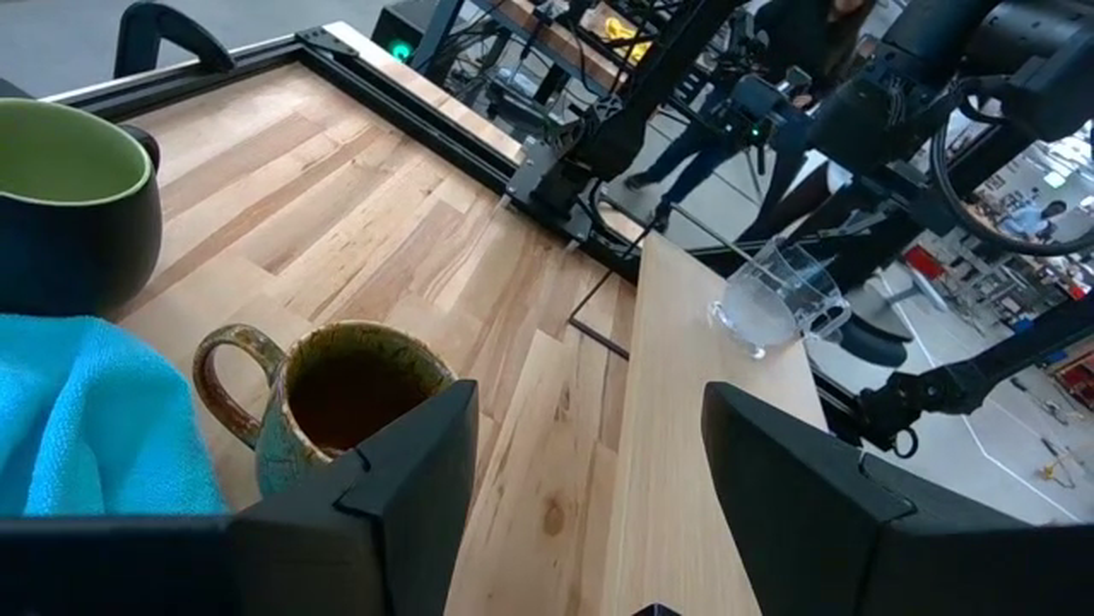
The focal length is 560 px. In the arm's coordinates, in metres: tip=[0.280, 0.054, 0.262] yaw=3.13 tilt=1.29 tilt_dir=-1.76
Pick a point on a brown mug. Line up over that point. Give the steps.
Brown mug: at (351, 394)
Spot straight below the gripper: below the image
Gap right in the image ≈ -0.027 m
Gap up in the image ≈ 0.161 m
Image right, in the arm's axes = (cos(yaw), sin(yaw)) = (cos(3.13), sin(3.13)) = (-1.000, 0.012)
Image up, in the arm's axes = (-sin(yaw), cos(yaw)) = (-0.012, -1.000)
Move = gap right × image right + gap up × image up = -0.027 × (-1.000, 0.012) + 0.161 × (-0.012, -1.000) = (0.025, -0.161) m
New position = tip + move = (0.280, 0.054) + (0.025, -0.161) = (0.305, -0.107) m
Distance to move = √(0.025² + (-0.161)²) = 0.163 m
Lined up before moving (within 0.02 m)? 0.163 ≥ 0.02, so no
